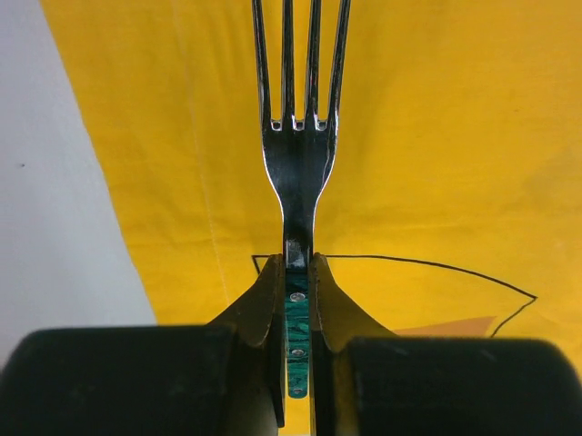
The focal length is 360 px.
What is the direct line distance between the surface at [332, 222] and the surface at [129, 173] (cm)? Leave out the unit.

9.6

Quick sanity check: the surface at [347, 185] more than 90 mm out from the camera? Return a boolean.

True

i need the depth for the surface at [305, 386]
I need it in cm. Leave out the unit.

13.7

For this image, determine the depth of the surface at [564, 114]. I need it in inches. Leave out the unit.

6.0

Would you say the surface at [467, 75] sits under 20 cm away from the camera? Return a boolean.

True

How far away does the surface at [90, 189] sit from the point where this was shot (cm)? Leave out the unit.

15.8

